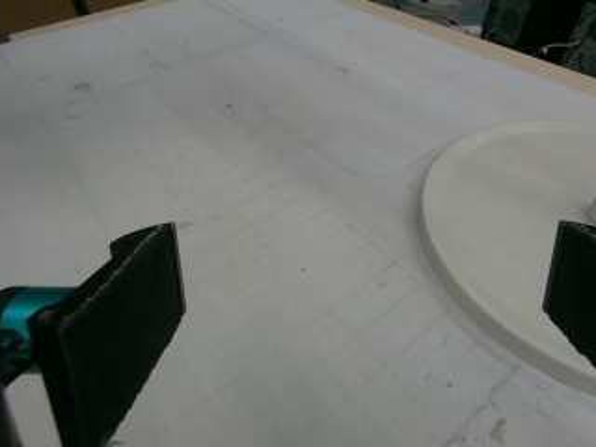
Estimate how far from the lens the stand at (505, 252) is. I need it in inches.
about 8.1 in
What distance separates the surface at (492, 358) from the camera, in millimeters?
about 179 mm
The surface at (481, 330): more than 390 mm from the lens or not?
no
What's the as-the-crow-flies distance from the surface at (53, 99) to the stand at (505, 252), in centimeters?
about 40.1 cm
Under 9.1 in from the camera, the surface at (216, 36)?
no
